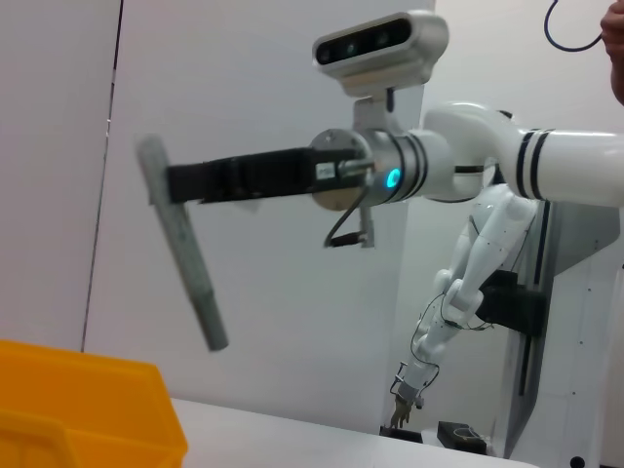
lens-to-spot at pixel column 403, row 206 distance (cm): 73.4
depth of the spot at pixel column 393, row 306 (cm): 73.9
the spot at pixel column 525, row 362 to the spot at pixel column 393, row 306 straight line (cm): 135.1
measured depth of the spot at pixel column 212, row 213 (cm): 76.7
